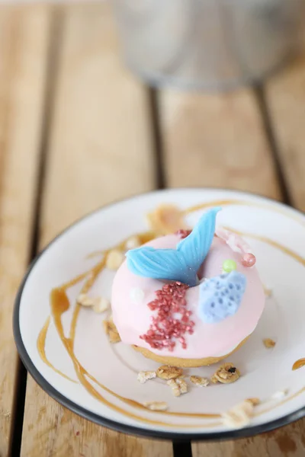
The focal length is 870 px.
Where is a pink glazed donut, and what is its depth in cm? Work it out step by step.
Position in the image: (201, 331)
Endpoints: (116, 325), (262, 287)
Apparent span = √((262 - 116)² + (325 - 287)²) = 151 px
True span ≈ 7.8 cm
Distance from the camera = focal length · true span / apparent span = 870 · 7.8 / 151 = 44.9 cm
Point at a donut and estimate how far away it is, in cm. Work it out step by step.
Position in the image: (189, 295)
Endpoints: (117, 329), (255, 265)
Apparent span = √((255 - 117)² + (329 - 265)²) = 152 px
True span ≈ 7.7 cm
Distance from the camera = focal length · true span / apparent span = 870 · 7.7 / 152 = 44.1 cm
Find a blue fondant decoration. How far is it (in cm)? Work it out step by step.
Position in the image: (177, 257)
Endpoints: (136, 274), (213, 234)
Apparent span = √((213 - 136)² + (274 - 234)²) = 87 px
True span ≈ 4.5 cm
Distance from the camera = focal length · true span / apparent span = 870 · 4.5 / 87 = 45.0 cm
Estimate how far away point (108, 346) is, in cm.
47.4
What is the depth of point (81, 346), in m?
0.471
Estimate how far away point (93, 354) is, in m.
0.468
